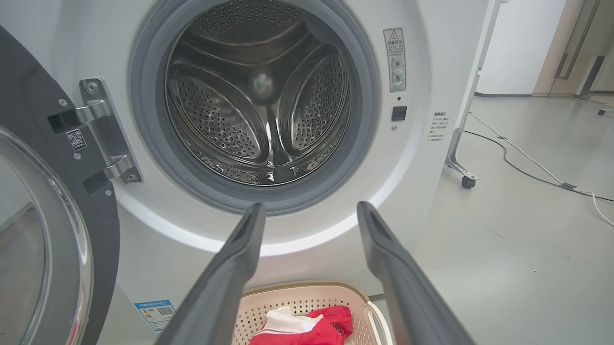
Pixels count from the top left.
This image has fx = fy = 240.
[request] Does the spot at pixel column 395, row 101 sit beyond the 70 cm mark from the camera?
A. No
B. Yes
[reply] A
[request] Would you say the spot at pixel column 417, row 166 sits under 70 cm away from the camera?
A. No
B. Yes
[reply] B
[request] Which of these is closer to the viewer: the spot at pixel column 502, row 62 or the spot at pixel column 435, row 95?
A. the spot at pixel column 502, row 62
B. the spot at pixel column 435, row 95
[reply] B
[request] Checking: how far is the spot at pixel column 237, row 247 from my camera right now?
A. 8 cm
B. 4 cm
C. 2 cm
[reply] A
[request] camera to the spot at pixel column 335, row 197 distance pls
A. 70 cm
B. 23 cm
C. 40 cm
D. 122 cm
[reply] C
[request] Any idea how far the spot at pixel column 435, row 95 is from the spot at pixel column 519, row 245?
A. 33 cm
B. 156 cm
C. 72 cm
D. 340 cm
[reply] C
